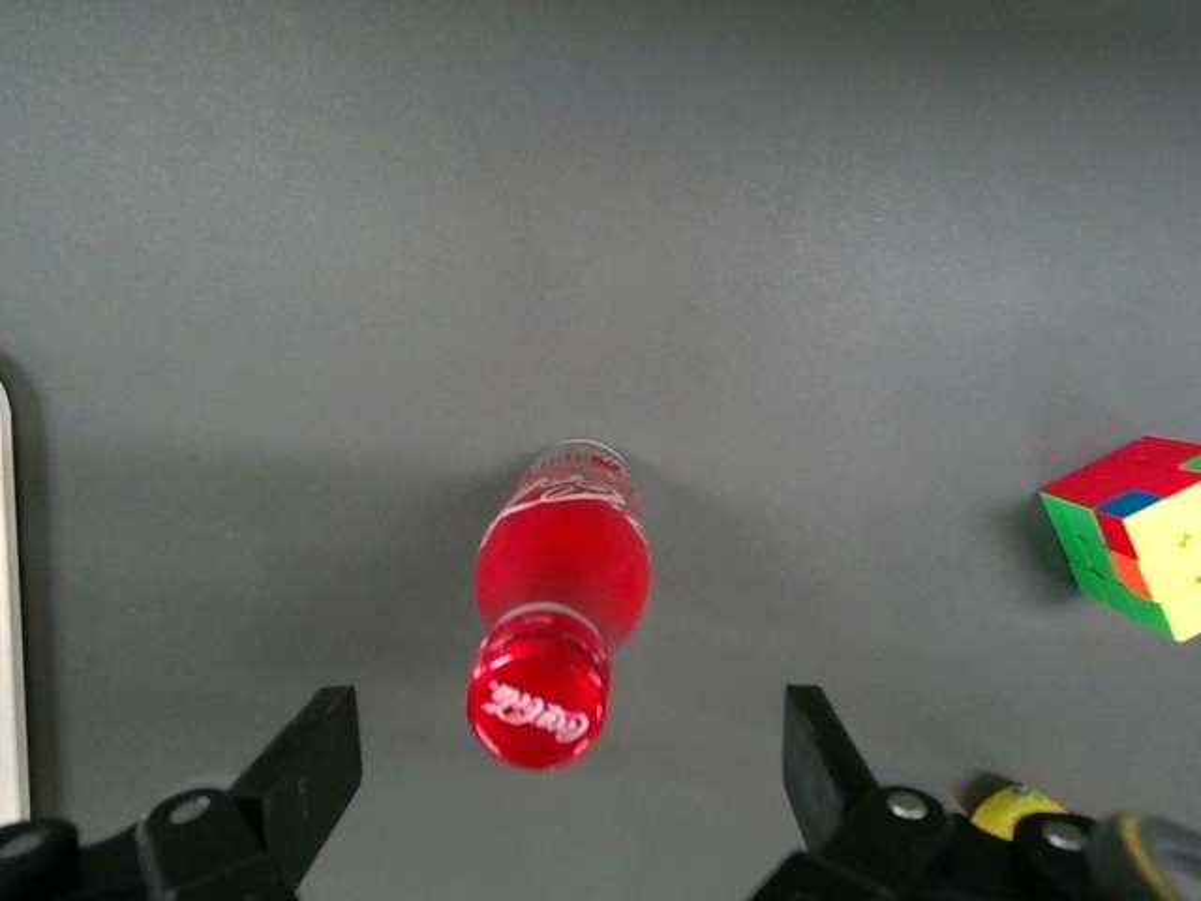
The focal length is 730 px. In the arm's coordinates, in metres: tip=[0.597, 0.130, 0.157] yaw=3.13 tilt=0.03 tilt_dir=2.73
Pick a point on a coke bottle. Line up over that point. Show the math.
Coke bottle: pixel (558, 601)
Spot straight below the gripper: (563, 699)
Gap right in the picture ≈ -0.001 m
Gap up in the picture ≈ 0.020 m
Picture right, in the arm's axes = (cos(yaw), sin(yaw)) = (cos(3.13), sin(3.13)) = (-1.000, 0.012)
Picture up, in the arm's axes = (-sin(yaw), cos(yaw)) = (-0.012, -1.000)
Move = gap right × picture right + gap up × picture up = -0.001 × (-1.000, 0.012) + 0.020 × (-0.012, -1.000) = (0.001, -0.020) m
Target = tip + move = (0.597, 0.130) + (0.001, -0.020) = (0.598, 0.110) m
Length of the move = √(0.001² + (-0.020)²) = 0.02002 m
Already lined up (within 0.02 m)? 0.02002 ≥ 0.02, so no
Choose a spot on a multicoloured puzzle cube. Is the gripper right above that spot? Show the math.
Multicoloured puzzle cube: pixel (1130, 535)
Spot straight below the gripper: (563, 699)
Gap right in the picture ≈ 0.215 m
Gap up in the picture ≈ -0.001 m
Picture right, in the arm's axes = (cos(yaw), sin(yaw)) = (cos(3.13), sin(3.13)) = (-1.000, 0.012)
Picture up, in the arm's axes = (-sin(yaw), cos(yaw)) = (-0.012, -1.000)
Move = gap right × picture right + gap up × picture up = 0.215 × (-1.000, 0.012) + (-0.001) × (-0.012, -1.000) = (-0.215, 0.004) m
Target = tip + move = (0.597, 0.130) + (-0.215, 0.004) = (0.382, 0.134) m
Length of the move = √((-0.215)² + 0.004²) = 0.215 m
Lined up (within 0.02 m)? 0.215 ≥ 0.02, so no
